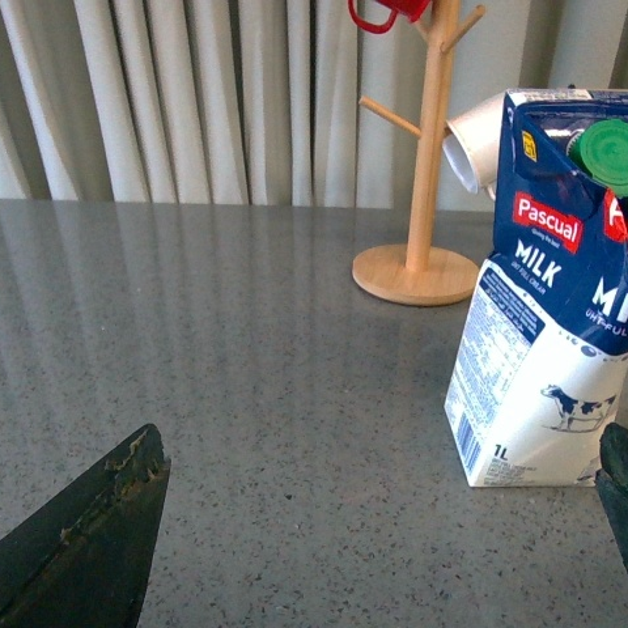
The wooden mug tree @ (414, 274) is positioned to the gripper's right.
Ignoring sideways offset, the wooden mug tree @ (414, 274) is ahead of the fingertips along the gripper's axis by 0.385 metres.
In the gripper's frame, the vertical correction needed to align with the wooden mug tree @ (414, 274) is 0.144 metres down.
